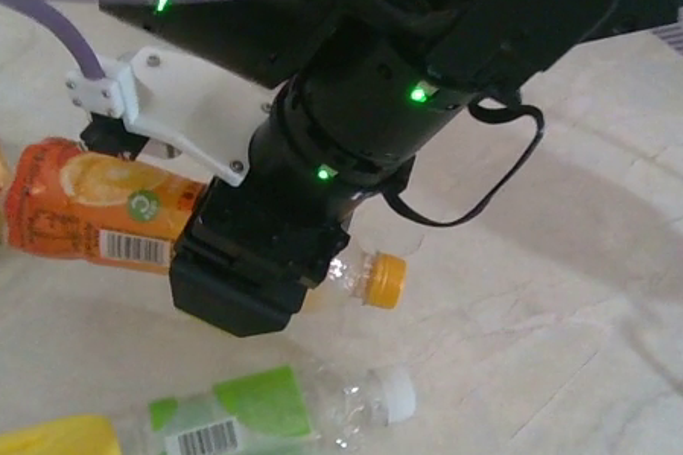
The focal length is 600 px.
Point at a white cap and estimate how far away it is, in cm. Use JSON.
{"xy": [396, 381], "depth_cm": 34.4}
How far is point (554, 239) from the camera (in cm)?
48.2
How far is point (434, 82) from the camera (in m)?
0.192
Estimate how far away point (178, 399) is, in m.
0.295
